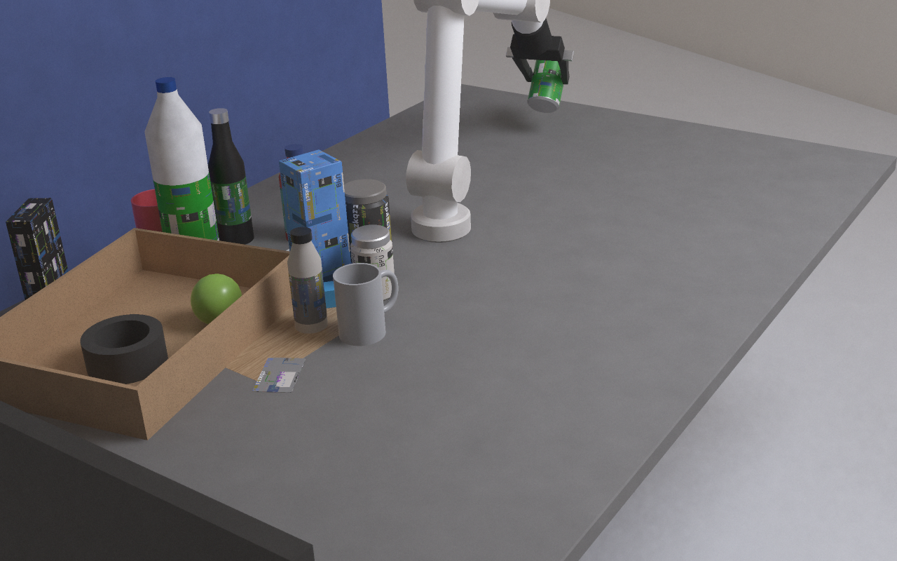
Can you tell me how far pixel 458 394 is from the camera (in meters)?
1.455

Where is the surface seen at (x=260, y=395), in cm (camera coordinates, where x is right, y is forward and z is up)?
(-25.1, 147.4, -15.3)

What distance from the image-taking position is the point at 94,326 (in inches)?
61.17

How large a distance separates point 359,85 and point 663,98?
244.3 cm

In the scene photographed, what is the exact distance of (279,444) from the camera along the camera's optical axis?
1.373 metres

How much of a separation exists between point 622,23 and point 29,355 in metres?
4.707

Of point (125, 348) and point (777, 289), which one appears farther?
point (777, 289)

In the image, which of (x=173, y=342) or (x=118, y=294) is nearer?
(x=173, y=342)

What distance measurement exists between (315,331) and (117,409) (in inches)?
12.91

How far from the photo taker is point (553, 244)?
72.50 inches

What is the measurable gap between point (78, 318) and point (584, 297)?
768mm

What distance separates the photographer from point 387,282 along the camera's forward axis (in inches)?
65.92

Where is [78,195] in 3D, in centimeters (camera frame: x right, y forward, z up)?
(-69.0, 206.3, 15.7)

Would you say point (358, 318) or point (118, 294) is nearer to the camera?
point (358, 318)

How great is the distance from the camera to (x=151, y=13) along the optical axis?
82.92 inches

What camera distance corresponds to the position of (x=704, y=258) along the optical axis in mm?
1773

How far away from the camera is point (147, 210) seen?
5.948 feet
